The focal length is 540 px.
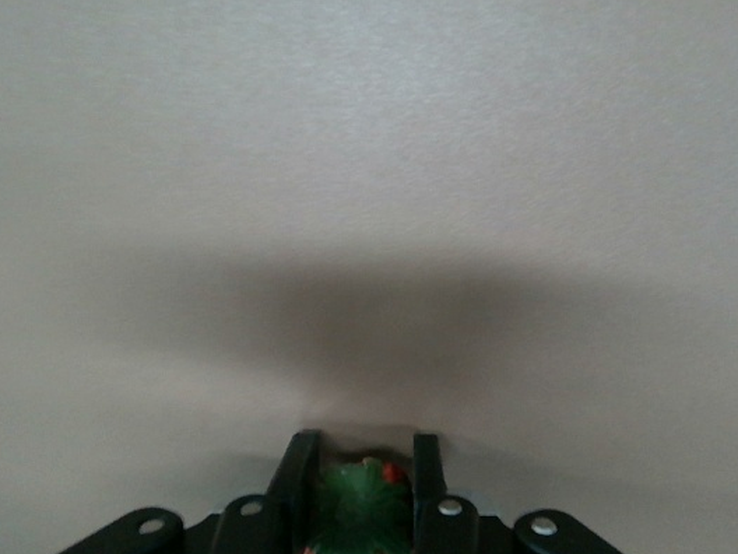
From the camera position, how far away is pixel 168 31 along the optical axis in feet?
0.456

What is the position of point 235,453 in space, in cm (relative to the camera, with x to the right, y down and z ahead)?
(-3.8, 5.1, 15.9)

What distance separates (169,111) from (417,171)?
2.62 inches

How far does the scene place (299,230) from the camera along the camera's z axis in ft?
0.481

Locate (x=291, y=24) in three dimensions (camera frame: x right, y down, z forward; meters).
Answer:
(-0.020, -0.065, 0.137)

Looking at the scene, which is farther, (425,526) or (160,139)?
(160,139)

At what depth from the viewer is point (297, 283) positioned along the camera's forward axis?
0.490 feet

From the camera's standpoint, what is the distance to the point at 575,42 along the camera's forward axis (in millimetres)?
135

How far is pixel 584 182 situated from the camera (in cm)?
14.1

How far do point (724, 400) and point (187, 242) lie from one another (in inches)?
6.20

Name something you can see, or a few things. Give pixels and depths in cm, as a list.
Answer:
- strawberry (357, 523): 13.6 cm

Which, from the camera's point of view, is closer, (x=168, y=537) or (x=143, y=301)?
(x=168, y=537)

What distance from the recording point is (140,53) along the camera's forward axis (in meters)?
0.140

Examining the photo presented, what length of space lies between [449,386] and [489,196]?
0.054 m

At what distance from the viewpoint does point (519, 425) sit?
0.506 ft

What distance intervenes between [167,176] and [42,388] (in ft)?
0.232

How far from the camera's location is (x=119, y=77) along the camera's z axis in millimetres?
142
